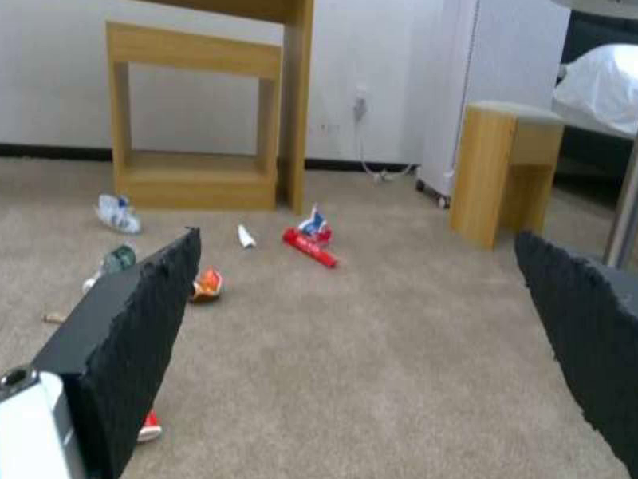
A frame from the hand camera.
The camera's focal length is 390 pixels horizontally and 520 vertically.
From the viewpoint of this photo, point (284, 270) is 1136 mm away.
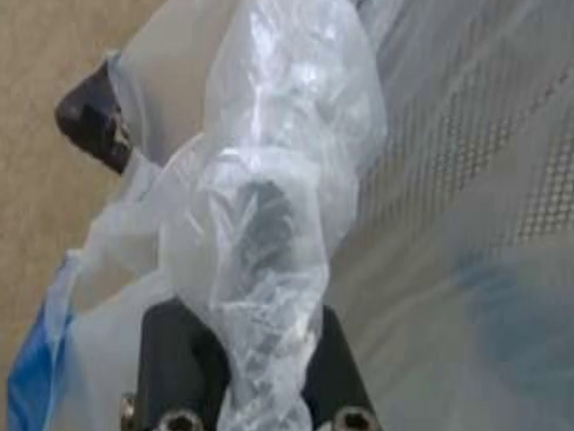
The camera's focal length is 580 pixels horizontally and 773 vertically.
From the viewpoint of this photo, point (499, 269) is 230 mm away.
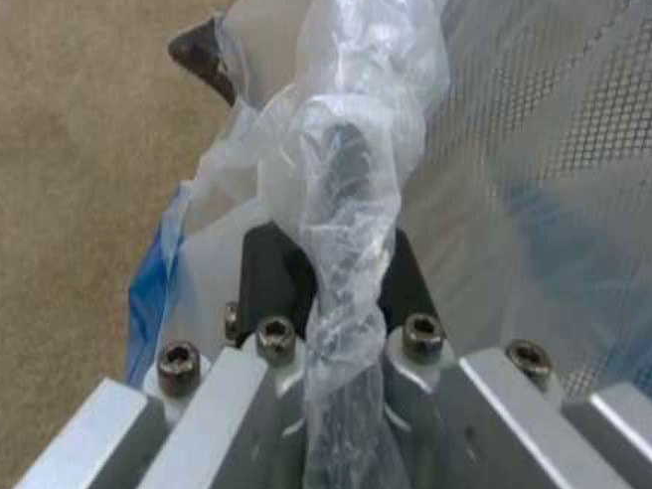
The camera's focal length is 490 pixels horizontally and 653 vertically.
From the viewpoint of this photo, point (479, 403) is 84 mm away.
